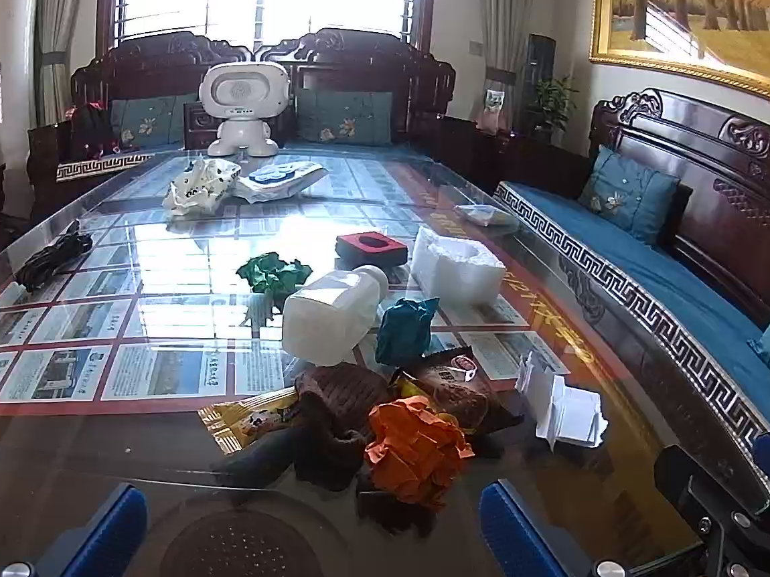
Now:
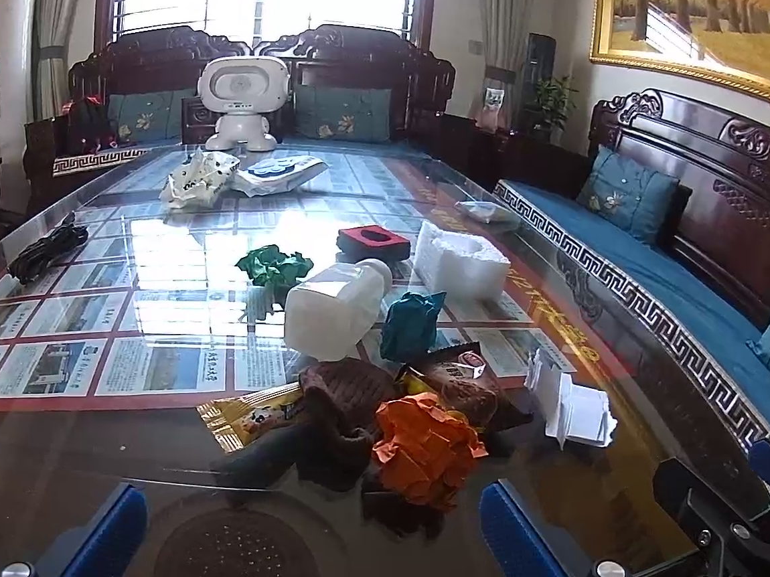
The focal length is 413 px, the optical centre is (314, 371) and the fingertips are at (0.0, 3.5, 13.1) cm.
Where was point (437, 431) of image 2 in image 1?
[426, 433]
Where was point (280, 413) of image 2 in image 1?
[276, 416]
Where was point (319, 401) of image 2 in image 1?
[314, 405]
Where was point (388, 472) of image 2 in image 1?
[379, 472]
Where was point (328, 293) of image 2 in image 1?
[324, 301]
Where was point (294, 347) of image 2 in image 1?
[292, 353]
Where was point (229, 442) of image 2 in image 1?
[229, 444]
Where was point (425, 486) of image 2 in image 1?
[414, 486]
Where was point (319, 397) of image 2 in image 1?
[314, 401]
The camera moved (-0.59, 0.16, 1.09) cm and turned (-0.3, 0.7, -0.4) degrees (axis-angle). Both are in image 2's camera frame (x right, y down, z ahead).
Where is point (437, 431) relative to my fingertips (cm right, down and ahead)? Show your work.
Match in image 1: (426, 433)
Lens distortion: small
Corrected for the turn = (426, 433) rotated by (0.3, -0.7, 0.4) degrees = (420, 431)
Shift in x = 420 − 437 = -17 px
Pixels from centre = 420 − 314 = 106 px
Depth = (focal length × move right − pixels from centre × move ahead) / shift = (413 × (-0.59) − 106 × 1.09) / (-17) = (-243.67 − 115.54) / (-17) = -359.21 / (-17) = 21.1 cm
Right of the camera ≈ 6.6 cm
Down from the camera ≈ 3.2 cm
Offset = (right, down, depth) − fingertips = (6.6, 3.2, 21.1) − (0.0, 3.5, 13.1) = (6.6, -0.3, 8.0) cm
Between the fingers? no
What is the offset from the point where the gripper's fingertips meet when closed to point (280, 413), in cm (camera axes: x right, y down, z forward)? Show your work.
Match in image 1: (276, 416)
Lens distortion: small
Corrected for the turn = (276, 416) rotated by (0.3, -0.7, 0.4) degrees = (271, 414)
Shift in x = 271 − 280 = -9 px, too small to triangulate
Estimated depth ≈ 22.6 cm
Right of the camera = (x − centre x) × depth / focal length = (280 − 314) × 22.6 / 413 = -1.9 cm
Down from the camera = (y − centre y) × depth / focal length = (413 − 371) × 22.6 / 413 = 2.3 cm
Offset = (right, down, depth) − fingertips = (-1.9, 2.3, 22.6) − (0.0, 3.5, 13.1) = (-1.9, -1.2, 9.5) cm
Between the fingers? no
